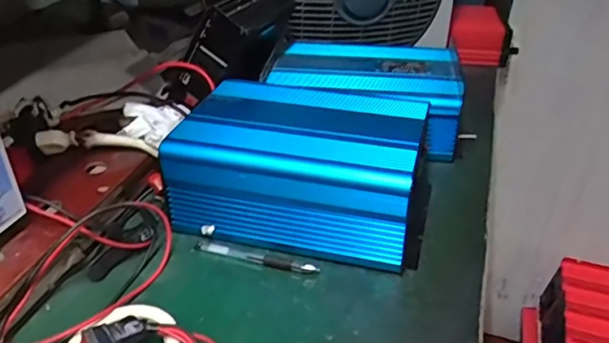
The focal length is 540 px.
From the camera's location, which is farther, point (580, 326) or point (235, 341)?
point (580, 326)

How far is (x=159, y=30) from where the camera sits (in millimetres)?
927

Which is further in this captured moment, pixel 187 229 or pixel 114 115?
pixel 114 115

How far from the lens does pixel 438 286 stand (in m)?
0.529

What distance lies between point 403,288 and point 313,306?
0.290 feet

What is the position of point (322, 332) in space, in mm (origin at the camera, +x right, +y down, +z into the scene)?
(16, 143, 481)

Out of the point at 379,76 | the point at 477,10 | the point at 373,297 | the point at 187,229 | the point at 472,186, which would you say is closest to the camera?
the point at 373,297

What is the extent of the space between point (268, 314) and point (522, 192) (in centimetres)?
71.1

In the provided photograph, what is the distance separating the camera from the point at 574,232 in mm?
1037

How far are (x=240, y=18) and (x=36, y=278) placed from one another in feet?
1.493

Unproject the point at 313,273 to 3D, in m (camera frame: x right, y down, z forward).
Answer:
(0.009, 0.101, 0.536)

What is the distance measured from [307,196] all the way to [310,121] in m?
0.116

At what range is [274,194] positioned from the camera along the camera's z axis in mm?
531

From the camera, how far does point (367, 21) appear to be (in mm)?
793

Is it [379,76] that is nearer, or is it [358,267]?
[358,267]

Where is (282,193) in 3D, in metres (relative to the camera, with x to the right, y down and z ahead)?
(-0.021, 0.022, 0.527)

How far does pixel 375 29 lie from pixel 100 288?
52.2cm

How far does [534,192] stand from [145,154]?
737 mm

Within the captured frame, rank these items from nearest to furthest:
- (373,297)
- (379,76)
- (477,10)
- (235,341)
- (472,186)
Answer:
1. (235,341)
2. (373,297)
3. (472,186)
4. (379,76)
5. (477,10)

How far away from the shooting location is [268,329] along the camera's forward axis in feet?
1.577

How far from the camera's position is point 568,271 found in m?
1.005

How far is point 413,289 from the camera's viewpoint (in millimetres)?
520

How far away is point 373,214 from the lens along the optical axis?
0.508 meters
